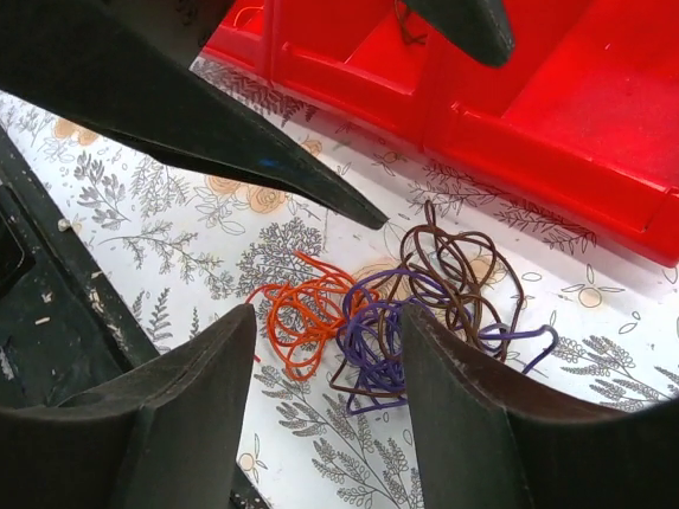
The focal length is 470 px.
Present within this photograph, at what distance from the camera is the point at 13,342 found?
0.32m

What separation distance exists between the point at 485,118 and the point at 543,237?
0.209 feet

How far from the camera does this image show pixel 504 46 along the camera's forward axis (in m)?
0.14

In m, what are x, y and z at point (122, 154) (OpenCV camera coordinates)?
(-0.176, -0.081, 0.373)

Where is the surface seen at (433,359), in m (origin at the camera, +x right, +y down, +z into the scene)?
(0.020, 0.022, 0.099)

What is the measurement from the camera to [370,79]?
247mm

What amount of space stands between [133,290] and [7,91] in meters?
0.25

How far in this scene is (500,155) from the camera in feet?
0.69

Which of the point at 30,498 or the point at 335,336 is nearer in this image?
the point at 30,498

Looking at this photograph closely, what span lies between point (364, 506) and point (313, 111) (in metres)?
0.24

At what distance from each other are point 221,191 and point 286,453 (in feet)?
0.58

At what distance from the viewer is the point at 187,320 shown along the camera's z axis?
277mm

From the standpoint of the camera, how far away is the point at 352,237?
0.26m

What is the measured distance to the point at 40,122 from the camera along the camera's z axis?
44.4 cm

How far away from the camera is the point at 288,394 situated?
234 millimetres

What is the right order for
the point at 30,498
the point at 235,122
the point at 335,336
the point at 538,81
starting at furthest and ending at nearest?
1. the point at 538,81
2. the point at 335,336
3. the point at 235,122
4. the point at 30,498

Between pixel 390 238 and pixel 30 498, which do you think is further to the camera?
pixel 390 238

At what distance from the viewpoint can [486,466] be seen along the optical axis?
0.215 ft

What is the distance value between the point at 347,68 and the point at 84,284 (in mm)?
239

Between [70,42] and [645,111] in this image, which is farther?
[645,111]

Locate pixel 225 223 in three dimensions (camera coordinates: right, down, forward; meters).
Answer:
(-0.074, -0.020, 0.300)

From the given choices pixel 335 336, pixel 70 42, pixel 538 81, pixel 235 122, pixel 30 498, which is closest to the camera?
pixel 30 498

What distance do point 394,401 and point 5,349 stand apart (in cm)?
28.4
